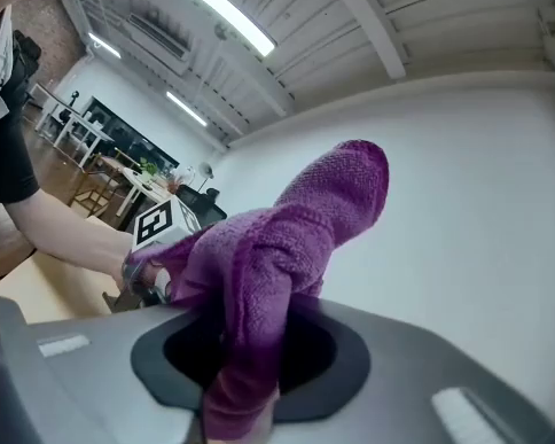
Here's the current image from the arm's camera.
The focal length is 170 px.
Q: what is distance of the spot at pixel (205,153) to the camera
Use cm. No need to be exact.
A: 408 cm from the camera.
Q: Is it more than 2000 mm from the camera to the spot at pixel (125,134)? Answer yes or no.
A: yes
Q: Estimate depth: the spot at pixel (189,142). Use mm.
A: Estimated at 3817 mm.
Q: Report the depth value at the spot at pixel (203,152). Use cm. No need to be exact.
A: 405 cm, roughly.
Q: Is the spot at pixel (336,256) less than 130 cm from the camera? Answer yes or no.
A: yes
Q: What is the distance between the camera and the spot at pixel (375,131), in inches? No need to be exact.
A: Around 45 in.
